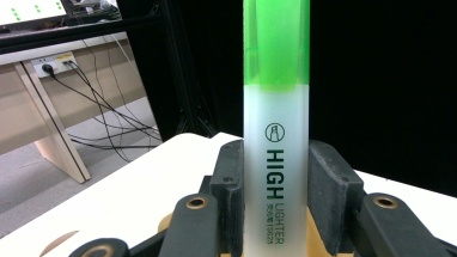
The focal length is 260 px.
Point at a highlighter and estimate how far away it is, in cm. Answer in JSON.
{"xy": [275, 18], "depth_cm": 8.2}
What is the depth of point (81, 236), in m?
0.277
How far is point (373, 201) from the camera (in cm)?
6.9
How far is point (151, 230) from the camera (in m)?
0.284
